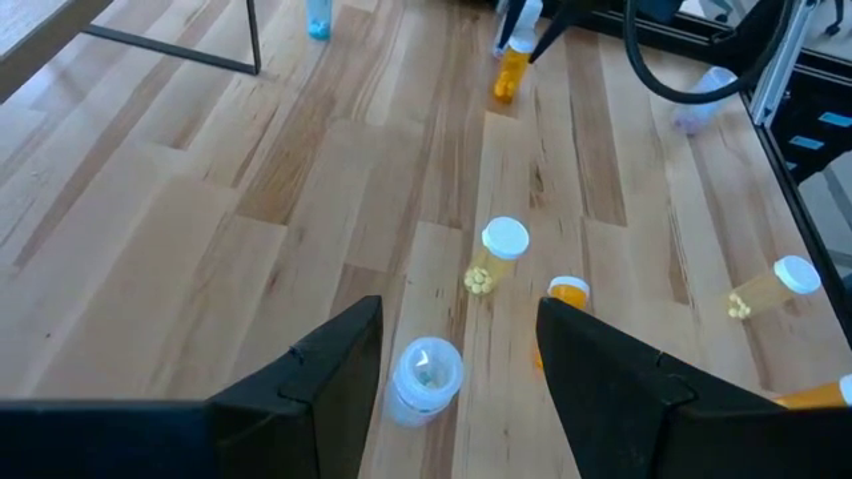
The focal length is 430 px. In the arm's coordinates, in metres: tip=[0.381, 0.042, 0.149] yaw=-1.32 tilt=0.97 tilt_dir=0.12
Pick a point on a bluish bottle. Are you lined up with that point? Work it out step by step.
Bluish bottle: at (426, 370)
Where the gripper would land, going straight down: (393, 441)
Gap right in the image ≈ 0.009 m
Gap up in the image ≈ 0.023 m
Image right, in the arm's axes = (cos(yaw), sin(yaw)) = (cos(-1.32), sin(-1.32)) = (0.248, -0.969)
Image up, in the arm's axes = (-sin(yaw), cos(yaw)) = (0.969, 0.248)
Move = gap right · image right + gap up · image up = 0.009 · (0.248, -0.969) + 0.023 · (0.969, 0.248) = (0.025, -0.003) m
Goal = tip + move = (0.381, 0.042) + (0.025, -0.003) = (0.406, 0.039) m
Length of the move = √(0.025² + (-0.003)²) = 0.025 m
Lined up (within 0.02 m)? 0.025 ≥ 0.02, so no
